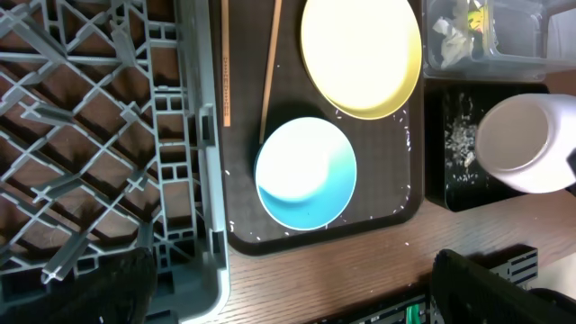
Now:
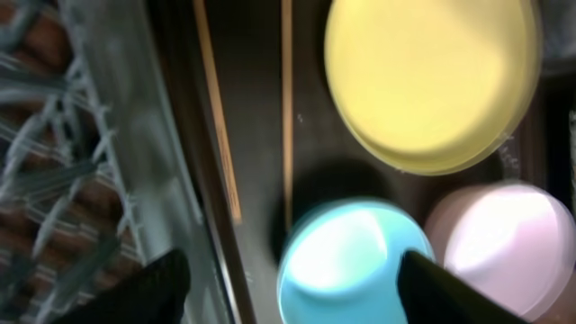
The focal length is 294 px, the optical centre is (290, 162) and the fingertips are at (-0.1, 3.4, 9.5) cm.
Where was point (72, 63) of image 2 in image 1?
out of view
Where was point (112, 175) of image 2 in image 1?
[147, 70]
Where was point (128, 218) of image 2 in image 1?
[151, 104]
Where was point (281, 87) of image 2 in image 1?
[269, 42]
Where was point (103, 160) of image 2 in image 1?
[142, 58]
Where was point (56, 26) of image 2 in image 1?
out of view
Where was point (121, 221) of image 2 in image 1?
[146, 105]
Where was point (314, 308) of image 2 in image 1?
[281, 208]
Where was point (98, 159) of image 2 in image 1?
[139, 55]
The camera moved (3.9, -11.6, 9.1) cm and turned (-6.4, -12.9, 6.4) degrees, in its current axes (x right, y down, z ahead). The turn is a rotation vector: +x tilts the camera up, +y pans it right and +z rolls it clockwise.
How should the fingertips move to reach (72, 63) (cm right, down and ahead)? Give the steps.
In image 1: out of view, so can't triangulate
Estimated depth: about 18.6 cm
Right of the camera: about -14.0 cm
Down from the camera: about -6.4 cm
Offset = (right, down, depth) - fingertips = (-14.0, -6.4, 18.6) - (-0.1, 3.4, 9.5) = (-13.9, -9.8, 9.1) cm
Is that point where the fingertips would close? no
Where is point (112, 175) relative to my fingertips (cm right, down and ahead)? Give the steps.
In image 1: (147, 70)
Lens distortion: small
With the camera's turn undone = (147, 70) rotated by (6.4, 12.9, -6.4) degrees = (208, 54)
Disparity in y = 54 - 175 = -121 px
Pixels from centre = 54 - 162 = -108 px
Depth = (focal length * move down - pixels from centre * move ahead) / disparity = (294 * (-11.6) - (-108) * 9.1) / (-121) = (-3410.4 - (-982.8)) / (-121) = -2427.6 / (-121) = 20.1 cm
Right of the camera = (x - centre x) * depth / focal length = (112 - 290) * 20.1 / 294 = -12.2 cm
Down from the camera = (y - centre y) * depth / focal length = (175 - 162) * 20.1 / 294 = 0.9 cm
Offset = (right, down, depth) - fingertips = (-12.2, 0.9, 20.1) - (-0.1, 3.4, 9.5) = (-12.1, -2.5, 10.6) cm
Is that point where the fingertips would close? no
